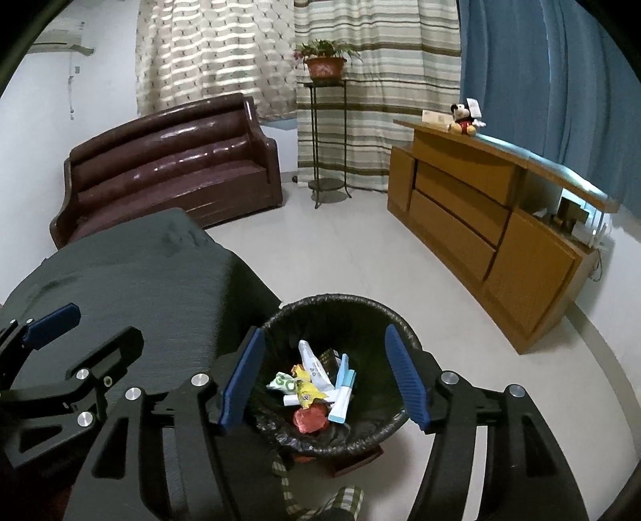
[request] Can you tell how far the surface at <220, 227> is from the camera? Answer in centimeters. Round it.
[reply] 164 cm
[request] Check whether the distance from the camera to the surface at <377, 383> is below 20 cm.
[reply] no
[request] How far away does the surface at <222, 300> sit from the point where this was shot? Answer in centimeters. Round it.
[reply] 24 cm
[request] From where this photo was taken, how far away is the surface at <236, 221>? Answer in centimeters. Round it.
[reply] 170 cm
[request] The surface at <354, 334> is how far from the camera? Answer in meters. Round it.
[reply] 0.39 m
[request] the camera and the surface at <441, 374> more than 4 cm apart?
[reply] yes
